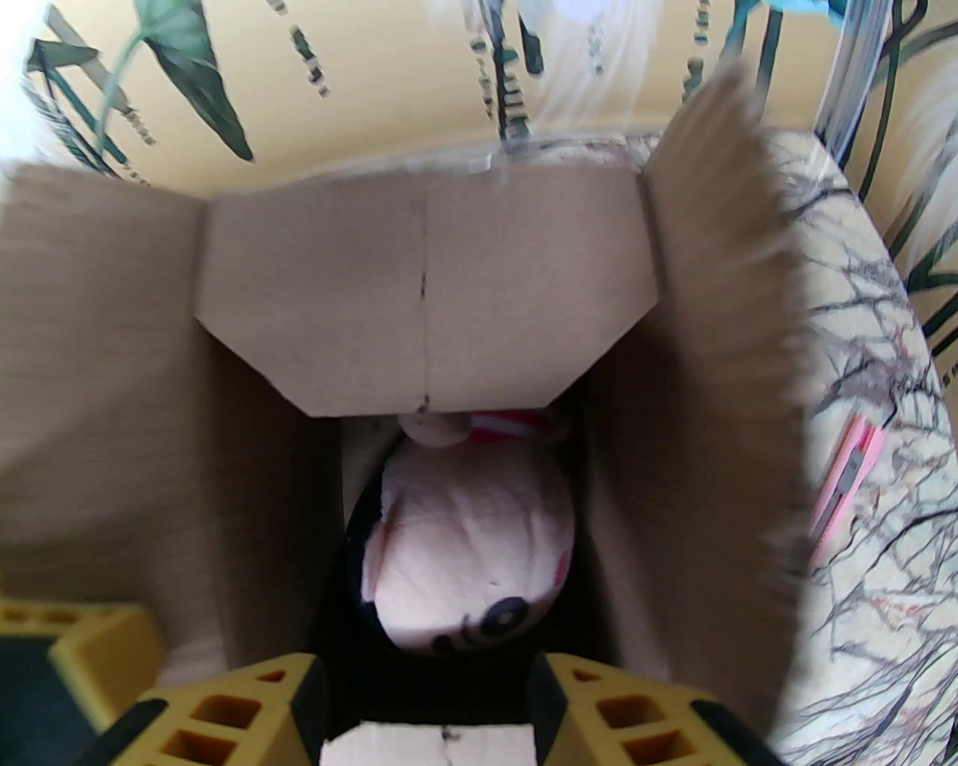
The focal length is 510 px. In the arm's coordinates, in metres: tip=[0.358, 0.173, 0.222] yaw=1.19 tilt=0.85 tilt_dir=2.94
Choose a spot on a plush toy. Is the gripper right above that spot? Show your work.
Plush toy: pixel (465, 538)
Going straight down, the gripper lands at: (487, 602)
Error right in the image ≈ -0.007 m
Error up in the image ≈ 0.024 m
Image right, in the arm's axes = (cos(yaw), sin(yaw)) = (cos(1.19), sin(1.19)) = (0.372, 0.928)
Image up, in the arm's axes = (-sin(yaw), cos(yaw)) = (-0.928, 0.372)
Move = error right · image right + error up · image up = -0.007 · (0.372, 0.928) + 0.024 · (-0.928, 0.372) = (-0.025, 0.002) m
New position = tip + move = (0.358, 0.173) + (-0.025, 0.002) = (0.333, 0.175) m
Length of the move = √((-0.025)² + 0.002²) = 0.025 m
Lined up (within 0.02 m)? 0.025 ≥ 0.02, so no
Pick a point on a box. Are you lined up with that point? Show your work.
Box: pixel (508, 262)
Going straight down, the gripper lands at: (487, 602)
Error right in the image ≈ 0.017 m
Error up in the image ≈ 0.084 m
Image right, in the arm's axes = (cos(yaw), sin(yaw)) = (cos(1.19), sin(1.19)) = (0.372, 0.928)
Image up, in the arm's axes = (-sin(yaw), cos(yaw)) = (-0.928, 0.372)
Move = error right · image right + error up · image up = 0.017 · (0.372, 0.928) + 0.084 · (-0.928, 0.372) = (-0.072, 0.047) m
New position = tip + move = (0.358, 0.173) + (-0.072, 0.047) = (0.286, 0.220) m
Length of the move = √((-0.072)² + 0.047²) = 0.086 m
Lined up (within 0.02 m)? 0.086 ≥ 0.02, so no
